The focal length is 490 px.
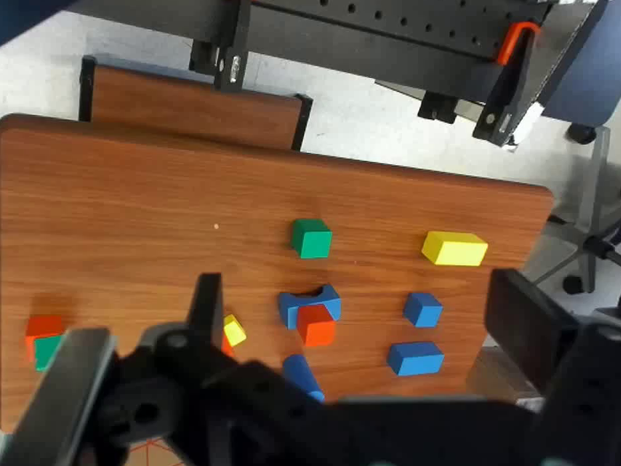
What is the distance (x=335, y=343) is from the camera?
0.61m

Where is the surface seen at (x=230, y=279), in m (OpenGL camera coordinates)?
(-0.085, -0.049, -0.513)

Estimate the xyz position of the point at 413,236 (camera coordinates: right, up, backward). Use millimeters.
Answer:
(118, -4, -573)

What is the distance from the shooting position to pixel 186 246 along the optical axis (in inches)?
18.83

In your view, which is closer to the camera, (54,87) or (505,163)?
(54,87)

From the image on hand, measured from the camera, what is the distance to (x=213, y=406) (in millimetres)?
91

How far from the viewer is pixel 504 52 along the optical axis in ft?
1.57

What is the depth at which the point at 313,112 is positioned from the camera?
48.89 inches

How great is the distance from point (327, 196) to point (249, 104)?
66.9 cm

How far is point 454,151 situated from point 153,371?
4.770 ft

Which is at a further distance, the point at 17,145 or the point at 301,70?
the point at 301,70

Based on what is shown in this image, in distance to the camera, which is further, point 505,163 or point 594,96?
point 505,163

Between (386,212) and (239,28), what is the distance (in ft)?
0.85

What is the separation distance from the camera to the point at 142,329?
50.5 centimetres

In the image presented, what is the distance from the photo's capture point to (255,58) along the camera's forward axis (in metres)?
1.13

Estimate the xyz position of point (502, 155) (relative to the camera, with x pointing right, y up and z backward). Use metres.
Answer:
(0.581, 0.236, -1.534)

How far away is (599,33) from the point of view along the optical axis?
0.52 metres

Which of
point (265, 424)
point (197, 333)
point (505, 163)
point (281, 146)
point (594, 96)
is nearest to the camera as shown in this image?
point (265, 424)

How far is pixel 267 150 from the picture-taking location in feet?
1.56

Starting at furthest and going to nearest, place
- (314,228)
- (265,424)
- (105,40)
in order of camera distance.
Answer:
(105,40)
(314,228)
(265,424)

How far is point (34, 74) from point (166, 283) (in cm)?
75.0

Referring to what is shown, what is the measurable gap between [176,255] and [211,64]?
0.18 meters

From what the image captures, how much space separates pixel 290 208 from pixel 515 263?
1.098 feet
